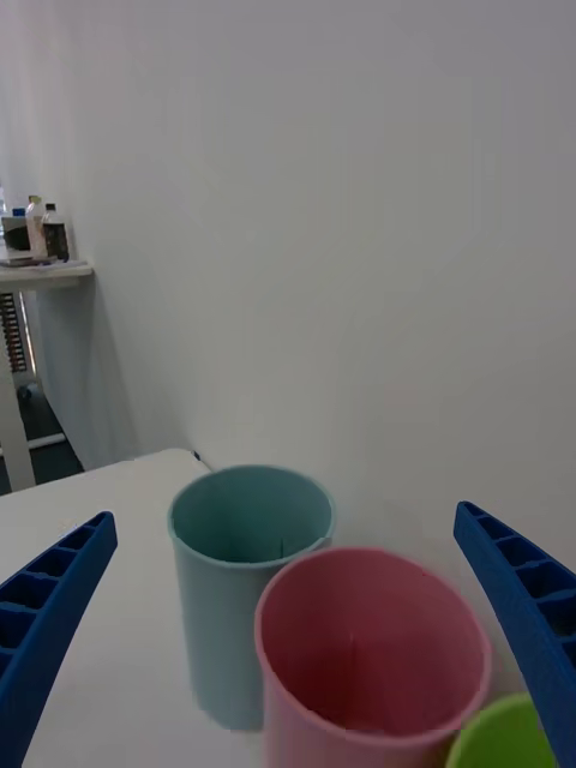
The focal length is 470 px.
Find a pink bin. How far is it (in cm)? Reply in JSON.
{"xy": [341, 657], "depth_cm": 43.2}
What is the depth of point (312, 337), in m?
0.60
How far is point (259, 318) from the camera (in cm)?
69.5
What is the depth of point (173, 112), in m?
0.79
